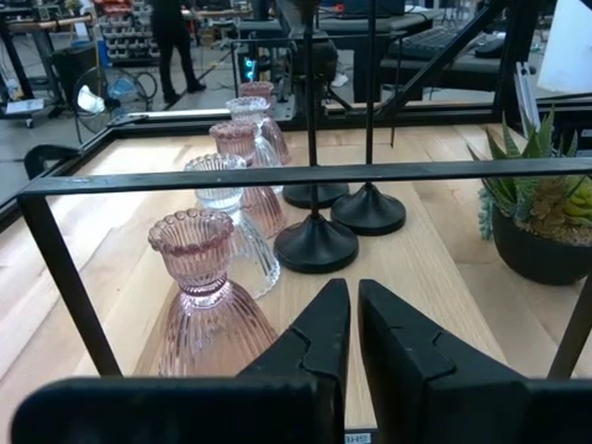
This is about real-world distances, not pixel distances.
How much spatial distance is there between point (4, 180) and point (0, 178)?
0.058 m

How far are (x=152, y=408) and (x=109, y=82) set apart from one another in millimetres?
3813

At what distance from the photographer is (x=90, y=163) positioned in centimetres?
65.9

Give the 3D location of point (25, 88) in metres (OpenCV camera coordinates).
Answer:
(-2.268, -1.123, 3.449)

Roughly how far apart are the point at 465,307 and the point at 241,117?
10.73 inches

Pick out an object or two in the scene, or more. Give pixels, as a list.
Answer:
- pink glass holder (196,307)

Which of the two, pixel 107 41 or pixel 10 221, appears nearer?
pixel 10 221

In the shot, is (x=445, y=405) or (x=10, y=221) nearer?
(x=445, y=405)

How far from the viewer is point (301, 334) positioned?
7.2 cm

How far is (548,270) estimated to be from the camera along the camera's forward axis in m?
0.329

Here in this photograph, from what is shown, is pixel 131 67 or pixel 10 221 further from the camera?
pixel 131 67

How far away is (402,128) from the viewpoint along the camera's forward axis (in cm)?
69.4

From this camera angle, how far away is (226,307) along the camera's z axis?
22.9 centimetres

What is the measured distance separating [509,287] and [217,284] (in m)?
0.271

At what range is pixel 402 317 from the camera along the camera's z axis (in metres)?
0.079

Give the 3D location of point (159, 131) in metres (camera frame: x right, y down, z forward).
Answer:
(-0.251, -0.167, 0.750)

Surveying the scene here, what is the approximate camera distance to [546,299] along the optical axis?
0.340 m

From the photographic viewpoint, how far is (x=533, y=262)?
33.3 centimetres
